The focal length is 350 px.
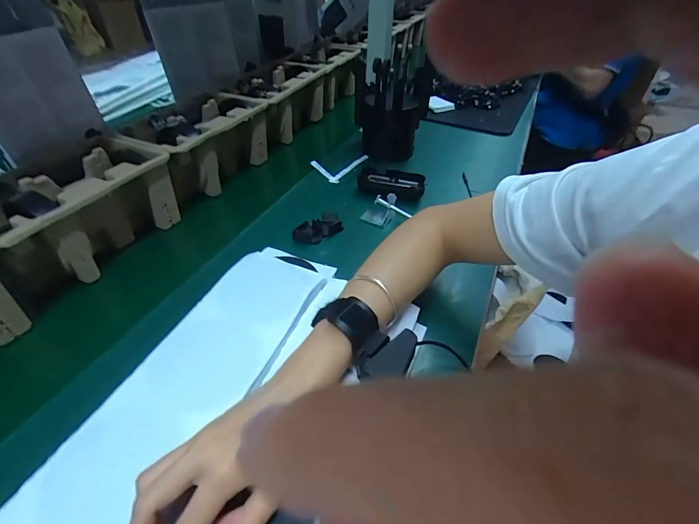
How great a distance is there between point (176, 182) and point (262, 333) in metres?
0.309

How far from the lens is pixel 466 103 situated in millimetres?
879

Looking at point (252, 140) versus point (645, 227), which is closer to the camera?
point (645, 227)

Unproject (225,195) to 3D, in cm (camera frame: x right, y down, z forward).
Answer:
(-22.1, -11.7, 63.0)

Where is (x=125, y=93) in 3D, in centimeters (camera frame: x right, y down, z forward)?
(-60.9, -45.8, 96.6)

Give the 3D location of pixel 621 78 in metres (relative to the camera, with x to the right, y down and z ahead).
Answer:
(0.818, -0.551, 1.067)

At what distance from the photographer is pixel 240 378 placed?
32.5cm

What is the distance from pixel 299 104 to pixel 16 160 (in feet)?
1.613

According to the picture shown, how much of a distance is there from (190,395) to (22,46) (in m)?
0.537

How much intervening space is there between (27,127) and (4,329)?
31.8cm

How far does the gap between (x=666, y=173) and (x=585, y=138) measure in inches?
48.67

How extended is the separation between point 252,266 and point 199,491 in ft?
0.840

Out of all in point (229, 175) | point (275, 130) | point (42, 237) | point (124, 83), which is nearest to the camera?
point (42, 237)

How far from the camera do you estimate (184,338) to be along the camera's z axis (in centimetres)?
35.0

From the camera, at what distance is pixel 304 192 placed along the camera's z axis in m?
0.598

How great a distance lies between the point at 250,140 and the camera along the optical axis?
65.7 cm

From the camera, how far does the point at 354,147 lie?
0.771 m

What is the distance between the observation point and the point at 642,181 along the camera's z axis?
8.64 inches

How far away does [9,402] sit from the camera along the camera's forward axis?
0.387m

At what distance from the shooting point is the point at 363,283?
1.123ft

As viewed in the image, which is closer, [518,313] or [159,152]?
[159,152]

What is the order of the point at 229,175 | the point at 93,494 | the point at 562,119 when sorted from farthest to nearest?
the point at 562,119 > the point at 229,175 > the point at 93,494

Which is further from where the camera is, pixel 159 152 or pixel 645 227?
pixel 159 152
